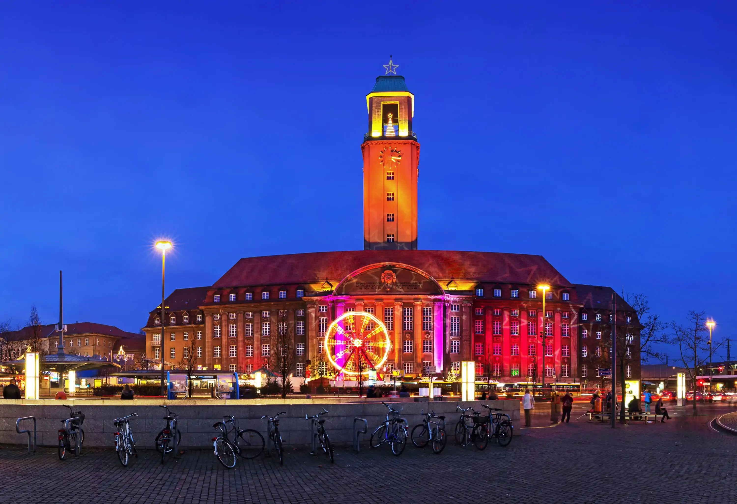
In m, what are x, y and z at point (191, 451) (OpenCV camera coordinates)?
(-4.68, 5.24, 21.38)

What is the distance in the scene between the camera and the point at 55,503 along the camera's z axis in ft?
46.0

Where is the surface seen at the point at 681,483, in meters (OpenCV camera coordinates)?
(6.49, 4.81, 16.84)

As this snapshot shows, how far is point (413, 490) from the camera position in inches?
627

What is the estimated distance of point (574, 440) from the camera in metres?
27.4

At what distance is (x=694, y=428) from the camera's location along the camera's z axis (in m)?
34.8

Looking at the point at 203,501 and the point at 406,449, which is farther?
the point at 406,449

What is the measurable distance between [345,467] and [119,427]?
5.45 m

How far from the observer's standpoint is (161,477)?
676 inches

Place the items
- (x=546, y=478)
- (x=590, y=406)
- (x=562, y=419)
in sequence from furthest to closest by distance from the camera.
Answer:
(x=590, y=406), (x=562, y=419), (x=546, y=478)

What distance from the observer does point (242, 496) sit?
49.4ft

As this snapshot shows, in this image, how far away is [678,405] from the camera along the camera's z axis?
6450 cm

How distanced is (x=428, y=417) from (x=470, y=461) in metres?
2.65

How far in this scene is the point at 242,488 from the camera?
16016 millimetres

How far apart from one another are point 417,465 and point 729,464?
25.9 ft

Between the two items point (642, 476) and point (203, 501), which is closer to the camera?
point (203, 501)

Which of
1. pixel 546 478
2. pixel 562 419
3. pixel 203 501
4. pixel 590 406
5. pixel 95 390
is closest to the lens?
pixel 203 501

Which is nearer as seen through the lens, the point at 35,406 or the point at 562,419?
the point at 35,406

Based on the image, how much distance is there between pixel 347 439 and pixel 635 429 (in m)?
16.1

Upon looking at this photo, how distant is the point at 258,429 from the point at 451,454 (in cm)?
529

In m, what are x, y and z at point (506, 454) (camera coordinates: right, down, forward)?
(3.78, 5.55, 22.27)

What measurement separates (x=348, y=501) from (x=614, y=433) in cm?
1953

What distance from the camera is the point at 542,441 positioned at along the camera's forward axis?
26844 millimetres
